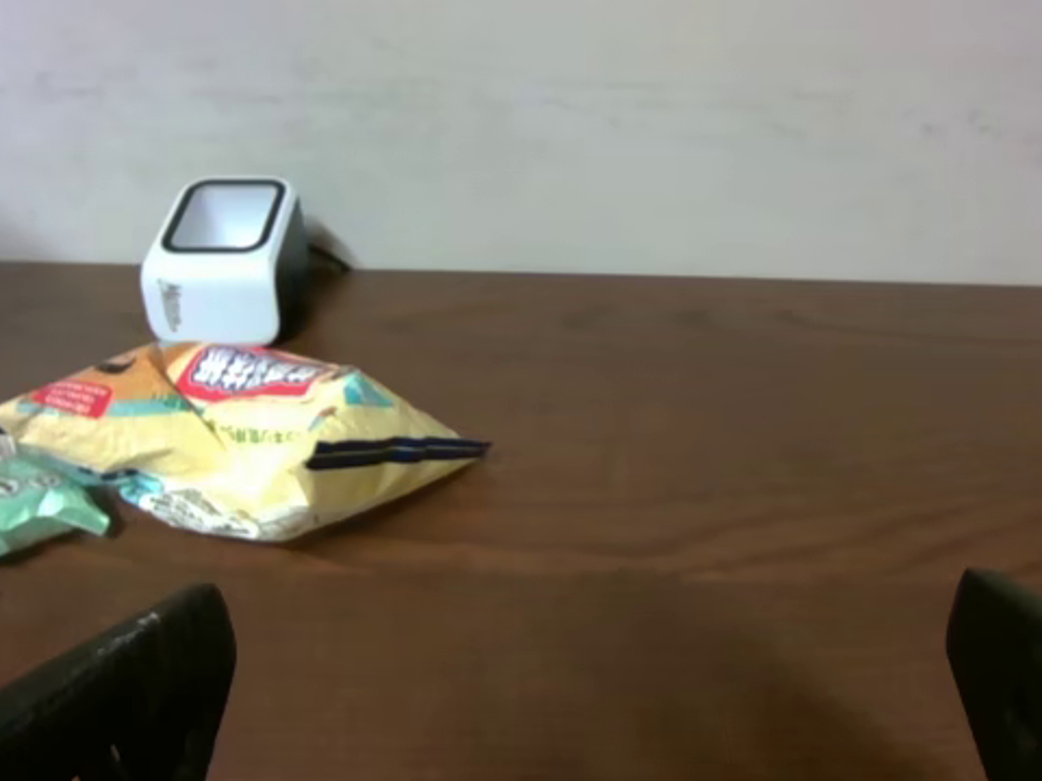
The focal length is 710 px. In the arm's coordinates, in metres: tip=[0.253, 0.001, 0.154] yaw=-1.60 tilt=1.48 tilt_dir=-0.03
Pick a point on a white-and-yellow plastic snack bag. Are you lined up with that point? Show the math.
White-and-yellow plastic snack bag: at (248, 441)
Going straight down, the gripper lands: below the image
Offset right in the image ≈ -0.153 m
Offset up in the image ≈ 0.206 m
Image right, in the arm's axes = (cos(yaw), sin(yaw)) = (cos(-1.60), sin(-1.60)) = (-0.029, -1.000)
Image up, in the arm's axes = (-sin(yaw), cos(yaw)) = (1.000, -0.029)
Move = offset right · image right + offset up · image up = -0.153 · (-0.029, -1.000) + 0.206 · (1.000, -0.029) = (0.210, 0.147) m
Target = tip + move = (0.253, 0.001) + (0.210, 0.147) = (0.463, 0.148) m
Distance to move = √(0.210² + 0.147²) = 0.256 m
Lined up (within 0.02 m)? 0.256 ≥ 0.02, so no
